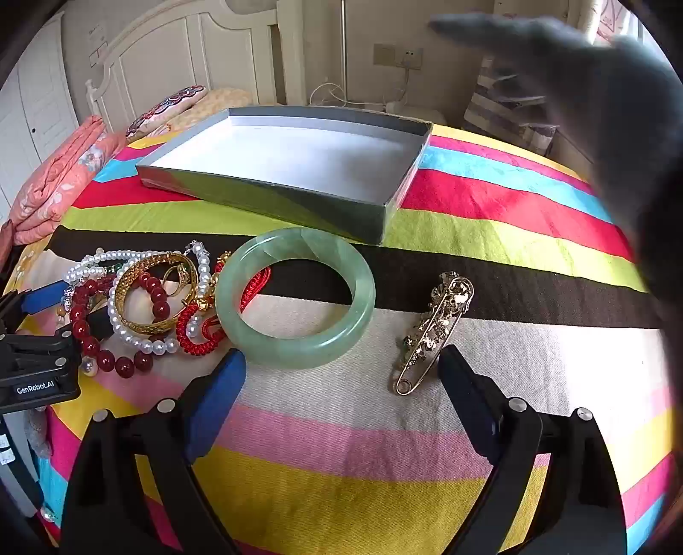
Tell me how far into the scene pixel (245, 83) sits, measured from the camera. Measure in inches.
31.5in
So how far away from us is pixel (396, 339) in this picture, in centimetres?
12.5cm
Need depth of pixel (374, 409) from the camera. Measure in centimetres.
10.5cm
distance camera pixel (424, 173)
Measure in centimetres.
22.1cm
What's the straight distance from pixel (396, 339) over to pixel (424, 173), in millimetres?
167mm
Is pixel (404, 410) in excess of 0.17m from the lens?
no
